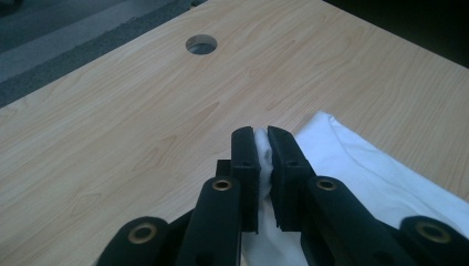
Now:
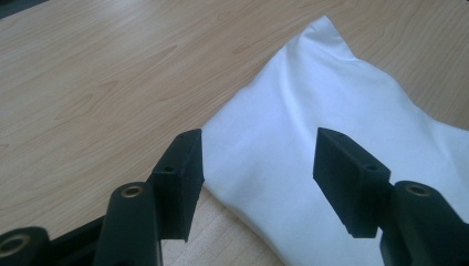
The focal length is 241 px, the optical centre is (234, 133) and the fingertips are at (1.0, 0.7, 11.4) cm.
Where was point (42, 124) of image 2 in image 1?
[123, 175]
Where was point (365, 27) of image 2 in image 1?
[369, 85]
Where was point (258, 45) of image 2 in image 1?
[285, 102]
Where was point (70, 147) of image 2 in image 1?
[149, 196]
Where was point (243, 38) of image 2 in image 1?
[273, 95]
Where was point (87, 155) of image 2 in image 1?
[165, 202]
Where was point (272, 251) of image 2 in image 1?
out of view
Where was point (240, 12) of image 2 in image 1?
[267, 69]
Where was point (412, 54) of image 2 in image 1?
[406, 111]
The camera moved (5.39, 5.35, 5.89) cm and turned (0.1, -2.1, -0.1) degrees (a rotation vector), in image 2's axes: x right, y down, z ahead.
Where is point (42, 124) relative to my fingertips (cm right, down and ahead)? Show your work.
In image 1: (123, 175)
Lens distortion: small
Without the rotation = (123, 175) rotated by (-0.1, 2.1, 0.1) degrees = (133, 175)
Parallax in x = 133 - 42 = 91 px
Pixels from centre = 133 - 234 = -101 px
Depth = (focal length * move right - pixels from centre * move ahead) / parallax = (241 * 5.39 - (-101) * 5.89) / 91 = (1298.99 - (-594.89)) / 91 = 1893.88 / 91 = 20.8 cm
Right of the camera: about -16.8 cm
Down from the camera: about -0.7 cm
From the fingertips = (right, down, depth) - fingertips = (-16.8, -0.7, 20.8) - (1.0, 0.7, 11.4) = (-17.8, -1.4, 9.4) cm
If I closed now, would that point be between the fingertips? no
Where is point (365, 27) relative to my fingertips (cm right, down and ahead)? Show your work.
In image 1: (369, 85)
Lens distortion: small
Without the rotation = (369, 85) rotated by (-0.1, 2.1, 0.1) degrees = (381, 85)
Parallax in y = 85 - 27 = 58 px
Pixels from centre = 85 - 133 = -48 px
Depth = (focal length * move down - pixels from centre * move ahead) / parallax = (241 * 5.35 - (-48) * 5.89) / 58 = (1289.35 - (-282.72)) / 58 = 1572.07 / 58 = 27.1 cm
Right of the camera: about 14.9 cm
Down from the camera: about -12.0 cm
From the fingertips = (right, down, depth) - fingertips = (14.9, -12.0, 27.1) - (1.0, 0.7, 11.4) = (13.9, -12.7, 15.7) cm
If I closed now, would that point be between the fingertips? no
